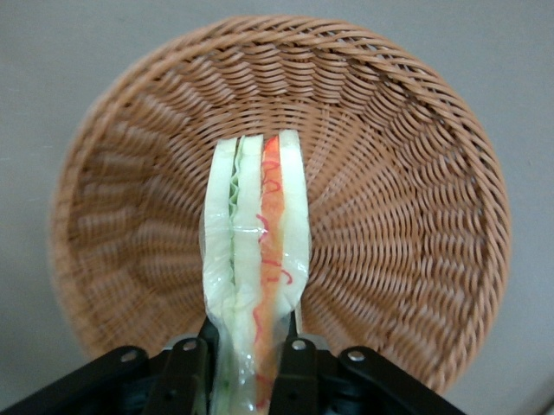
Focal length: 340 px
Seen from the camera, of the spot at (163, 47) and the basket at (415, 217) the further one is the basket at (415, 217).
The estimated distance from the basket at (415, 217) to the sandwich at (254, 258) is 15.3 cm.
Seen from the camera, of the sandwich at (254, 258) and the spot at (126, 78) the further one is the spot at (126, 78).
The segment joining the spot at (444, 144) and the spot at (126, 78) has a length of 19.4 cm.
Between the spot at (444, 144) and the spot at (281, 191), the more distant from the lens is the spot at (444, 144).
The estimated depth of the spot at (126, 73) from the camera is 19.2 cm.
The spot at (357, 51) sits 18.7 cm from the camera.
